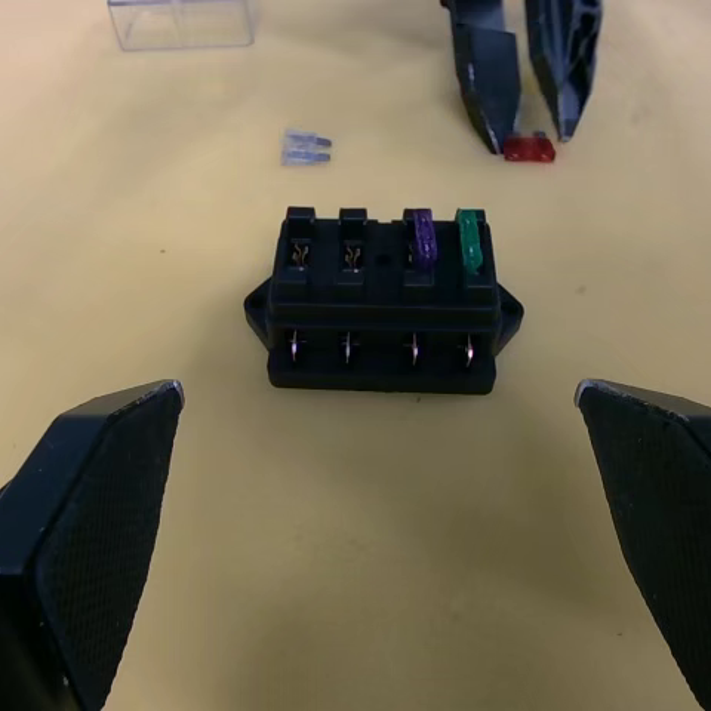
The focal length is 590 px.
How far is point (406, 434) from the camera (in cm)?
16.3
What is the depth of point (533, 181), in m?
0.222
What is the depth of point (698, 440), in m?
0.071
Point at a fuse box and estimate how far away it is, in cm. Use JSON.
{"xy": [384, 301], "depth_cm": 15.5}
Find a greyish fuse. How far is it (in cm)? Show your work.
Location: (307, 145)
Endpoints: (282, 148), (331, 148)
Apparent span = 331 - 282 = 49 px
Physical span ≈ 2.0 cm
Distance = focal length * physical span / apparent span = 590 * 2.0 / 49 = 24.1 cm
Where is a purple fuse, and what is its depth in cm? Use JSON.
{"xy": [418, 239], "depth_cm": 15.8}
